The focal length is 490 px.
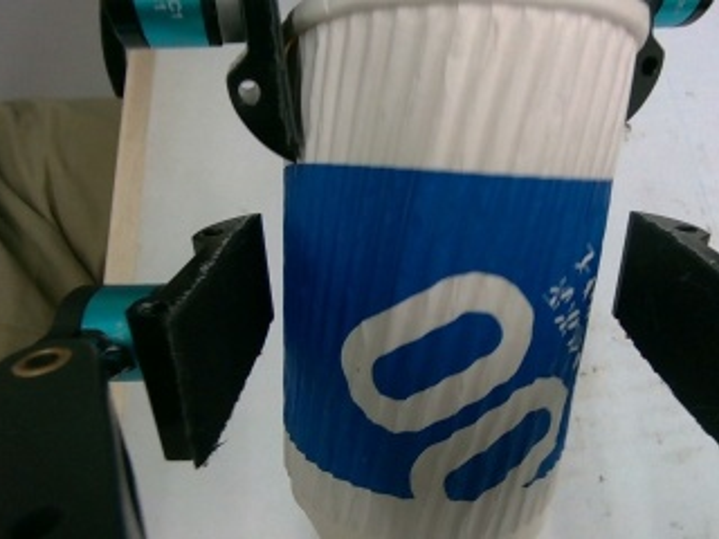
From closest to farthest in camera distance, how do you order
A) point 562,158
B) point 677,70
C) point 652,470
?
point 562,158, point 652,470, point 677,70

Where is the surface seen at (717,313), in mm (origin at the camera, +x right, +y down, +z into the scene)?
(54, 7, 69)

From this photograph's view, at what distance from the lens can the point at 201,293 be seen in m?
0.077

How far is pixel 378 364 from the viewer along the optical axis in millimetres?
67

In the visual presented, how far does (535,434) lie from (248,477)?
0.155 metres

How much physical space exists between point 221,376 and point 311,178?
36 mm

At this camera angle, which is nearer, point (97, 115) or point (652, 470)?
point (652, 470)

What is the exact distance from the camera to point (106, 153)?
0.337m

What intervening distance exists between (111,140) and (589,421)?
0.338 metres

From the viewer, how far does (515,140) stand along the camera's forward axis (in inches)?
2.43

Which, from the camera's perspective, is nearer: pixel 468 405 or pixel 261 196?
pixel 468 405

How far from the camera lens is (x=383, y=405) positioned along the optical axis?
2.69 inches

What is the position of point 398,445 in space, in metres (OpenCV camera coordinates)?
(0.006, 0.025, 0.069)

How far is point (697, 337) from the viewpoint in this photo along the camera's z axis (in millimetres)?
73

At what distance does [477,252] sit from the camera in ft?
0.197

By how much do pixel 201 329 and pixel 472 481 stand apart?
1.83 inches

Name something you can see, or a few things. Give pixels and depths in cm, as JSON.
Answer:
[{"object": "cup wall", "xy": [446, 279], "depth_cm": 6.1}]

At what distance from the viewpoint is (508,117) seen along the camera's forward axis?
61 millimetres
